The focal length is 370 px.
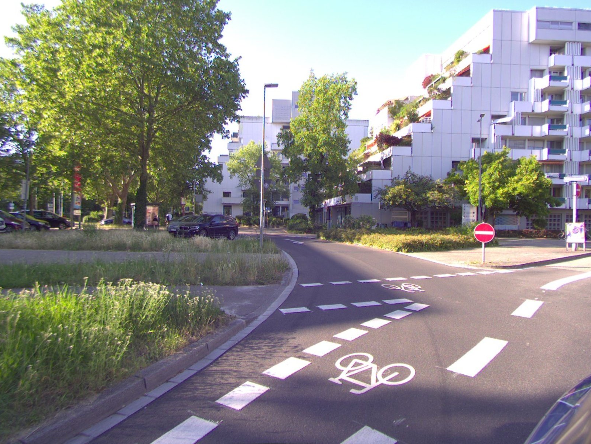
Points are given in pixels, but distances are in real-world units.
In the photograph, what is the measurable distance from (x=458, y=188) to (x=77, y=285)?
1500 inches

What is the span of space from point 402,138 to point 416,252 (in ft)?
104

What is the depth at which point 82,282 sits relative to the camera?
22.9 ft

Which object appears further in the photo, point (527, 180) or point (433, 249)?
point (527, 180)

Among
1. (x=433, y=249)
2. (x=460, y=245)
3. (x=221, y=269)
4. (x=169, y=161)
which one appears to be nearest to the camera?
(x=221, y=269)

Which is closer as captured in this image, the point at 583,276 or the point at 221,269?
the point at 221,269

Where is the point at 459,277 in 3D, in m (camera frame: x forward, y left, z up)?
(9.10, -3.95, -1.28)

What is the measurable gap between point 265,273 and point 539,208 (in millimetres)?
39738

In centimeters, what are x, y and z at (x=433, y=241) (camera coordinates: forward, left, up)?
(1729, -632, -83)

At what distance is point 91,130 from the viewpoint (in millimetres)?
21625

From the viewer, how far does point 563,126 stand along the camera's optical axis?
4423cm

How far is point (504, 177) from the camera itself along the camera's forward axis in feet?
119

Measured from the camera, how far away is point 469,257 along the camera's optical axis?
13.4 metres

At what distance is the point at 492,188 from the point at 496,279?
3040 centimetres

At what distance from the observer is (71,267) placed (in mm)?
8076

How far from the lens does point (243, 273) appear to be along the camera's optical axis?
27.8 ft

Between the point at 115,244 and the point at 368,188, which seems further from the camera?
the point at 368,188

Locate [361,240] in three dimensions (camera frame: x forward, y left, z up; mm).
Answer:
(20410, -3581, -973)

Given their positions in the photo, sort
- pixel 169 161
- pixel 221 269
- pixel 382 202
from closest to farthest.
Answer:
pixel 221 269, pixel 169 161, pixel 382 202

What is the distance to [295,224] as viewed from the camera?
43152 millimetres

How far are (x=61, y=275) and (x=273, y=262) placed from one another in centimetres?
475

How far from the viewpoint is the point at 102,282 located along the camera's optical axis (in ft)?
23.2

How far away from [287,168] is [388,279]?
31.9m
